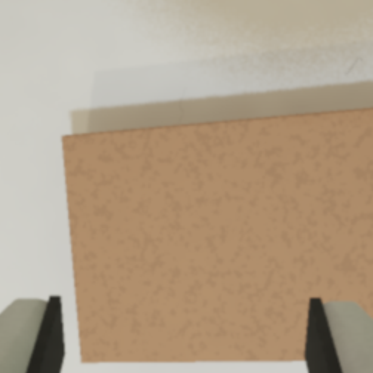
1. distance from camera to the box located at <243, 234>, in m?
0.285 metres.
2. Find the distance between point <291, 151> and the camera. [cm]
27.9 centimetres.
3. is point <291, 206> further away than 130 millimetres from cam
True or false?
True.
